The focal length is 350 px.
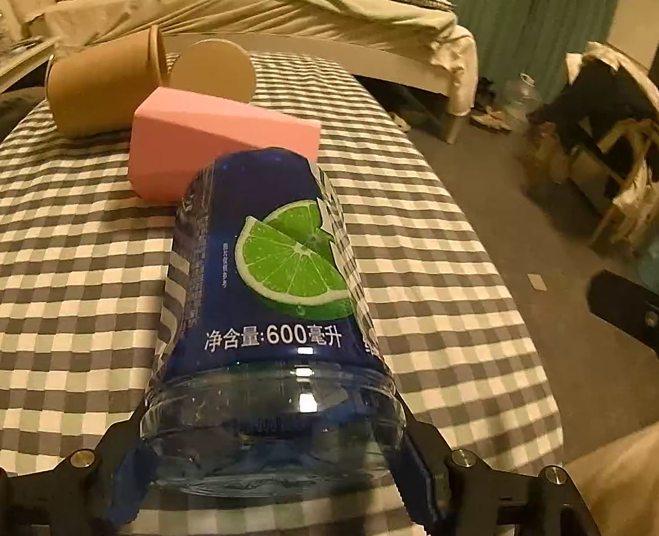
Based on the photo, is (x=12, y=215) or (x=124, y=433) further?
(x=12, y=215)

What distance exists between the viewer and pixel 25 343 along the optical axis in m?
0.108

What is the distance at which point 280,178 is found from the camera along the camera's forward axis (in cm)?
10.8

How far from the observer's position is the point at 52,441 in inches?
3.43

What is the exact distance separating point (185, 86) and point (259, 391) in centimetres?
26.1

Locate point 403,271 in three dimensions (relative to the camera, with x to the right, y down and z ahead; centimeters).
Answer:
(4.1, 0.2, 18.9)

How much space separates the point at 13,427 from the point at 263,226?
0.130m

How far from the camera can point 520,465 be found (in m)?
0.127

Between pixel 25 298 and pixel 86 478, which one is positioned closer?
pixel 86 478

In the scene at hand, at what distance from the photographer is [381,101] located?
64.81 inches

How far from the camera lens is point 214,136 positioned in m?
0.154

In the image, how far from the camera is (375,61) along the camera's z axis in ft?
4.197

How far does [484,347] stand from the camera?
16.8 centimetres

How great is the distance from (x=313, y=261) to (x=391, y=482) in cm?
9.2

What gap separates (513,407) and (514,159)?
2111 mm

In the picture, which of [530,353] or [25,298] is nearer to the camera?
[25,298]

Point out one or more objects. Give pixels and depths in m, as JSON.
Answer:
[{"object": "checked tablecloth", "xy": [31, 282], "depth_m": 0.128}, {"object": "white paper cup", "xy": [210, 70], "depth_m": 0.231}, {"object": "blue lime label", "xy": [268, 298], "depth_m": 0.079}, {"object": "brown paper cup", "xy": [99, 84], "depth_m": 0.178}, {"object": "pink faceted cup", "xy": [223, 140], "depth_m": 0.155}]

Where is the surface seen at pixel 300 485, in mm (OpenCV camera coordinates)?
(-6, 63, 86)
